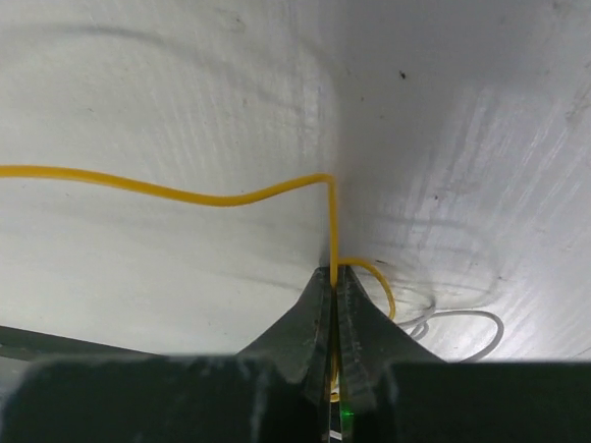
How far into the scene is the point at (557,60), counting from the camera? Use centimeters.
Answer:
6.8
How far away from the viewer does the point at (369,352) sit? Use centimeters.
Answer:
7.4
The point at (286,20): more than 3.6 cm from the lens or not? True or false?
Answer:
true
